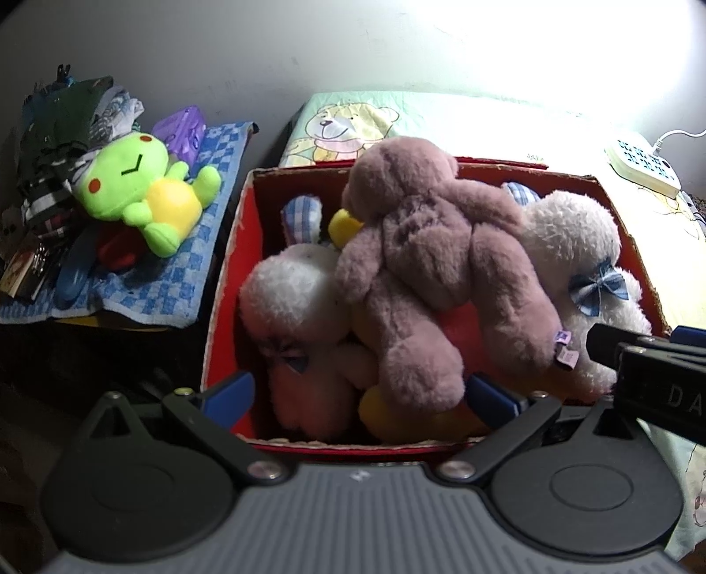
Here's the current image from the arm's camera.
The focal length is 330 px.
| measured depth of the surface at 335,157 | 42 cm |
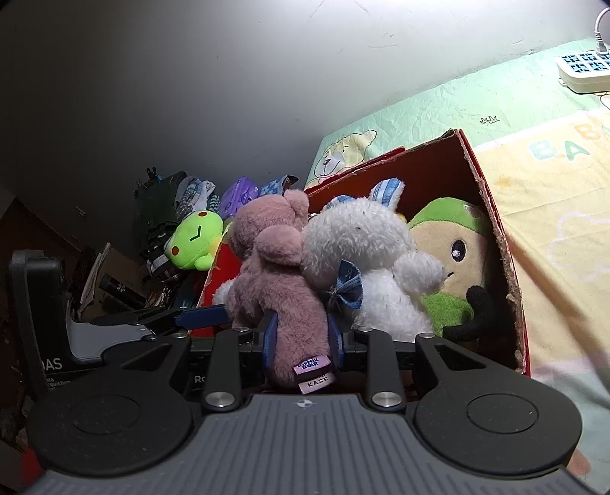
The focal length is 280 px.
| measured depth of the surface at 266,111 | 63 cm |
